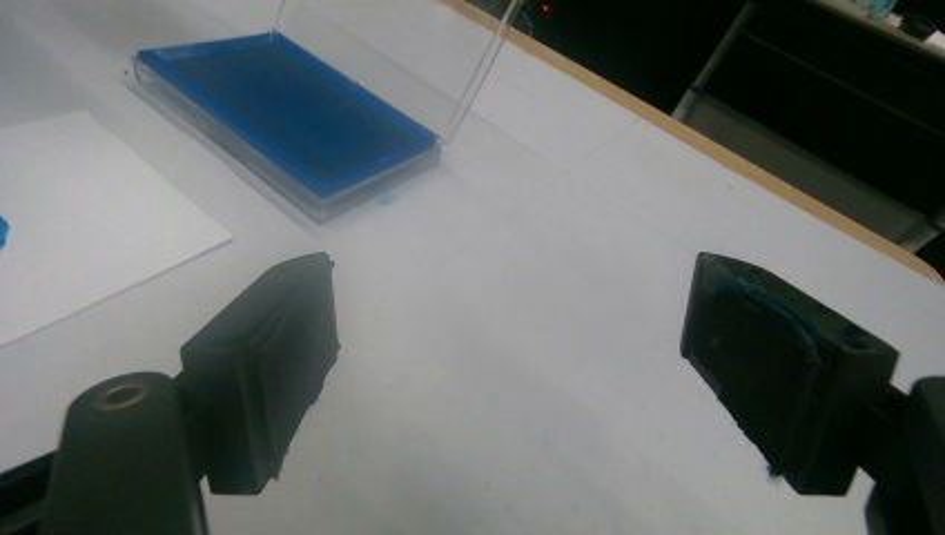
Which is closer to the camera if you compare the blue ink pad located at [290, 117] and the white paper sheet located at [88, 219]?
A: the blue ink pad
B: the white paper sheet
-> B: the white paper sheet
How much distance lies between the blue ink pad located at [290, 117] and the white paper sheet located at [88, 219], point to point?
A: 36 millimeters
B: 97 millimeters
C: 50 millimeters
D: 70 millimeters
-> B: 97 millimeters
